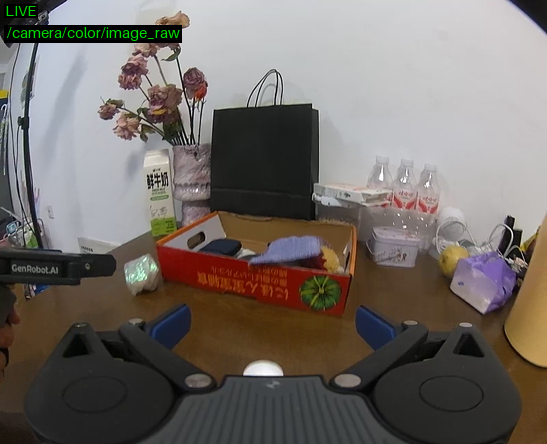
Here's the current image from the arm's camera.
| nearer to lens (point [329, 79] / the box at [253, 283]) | the box at [253, 283] |
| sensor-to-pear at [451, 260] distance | 0.42 metres |
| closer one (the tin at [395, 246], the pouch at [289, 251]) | the pouch |
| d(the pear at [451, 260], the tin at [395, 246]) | 0.13 metres |
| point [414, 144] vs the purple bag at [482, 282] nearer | the purple bag at [482, 282] |
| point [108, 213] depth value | 0.93 metres |
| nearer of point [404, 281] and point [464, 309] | point [464, 309] |
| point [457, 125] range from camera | 0.45 metres |
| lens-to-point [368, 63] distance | 0.47 metres |
